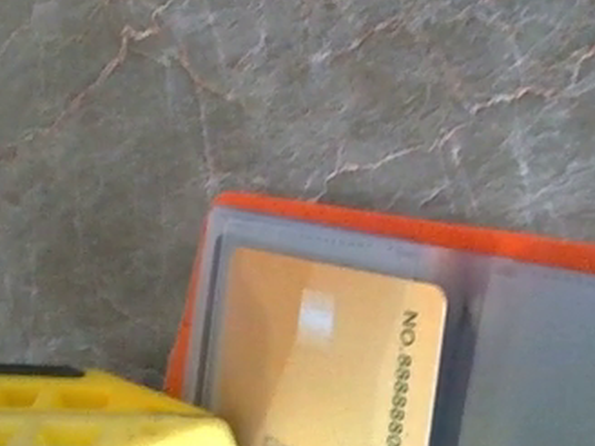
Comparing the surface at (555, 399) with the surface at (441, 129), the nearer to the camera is the surface at (555, 399).
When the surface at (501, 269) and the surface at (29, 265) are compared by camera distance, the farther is the surface at (29, 265).
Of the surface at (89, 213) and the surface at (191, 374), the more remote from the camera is the surface at (89, 213).
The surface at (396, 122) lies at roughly 14 cm from the camera.
